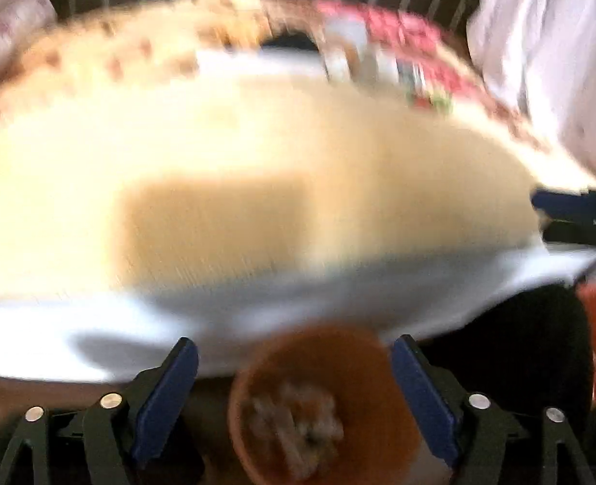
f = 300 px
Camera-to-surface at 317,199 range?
15.4 centimeters

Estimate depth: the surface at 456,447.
5.8 centimeters

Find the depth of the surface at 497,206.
19.5 centimeters

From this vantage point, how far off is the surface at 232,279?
14.5 centimeters

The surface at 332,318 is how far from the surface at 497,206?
23.7 centimeters

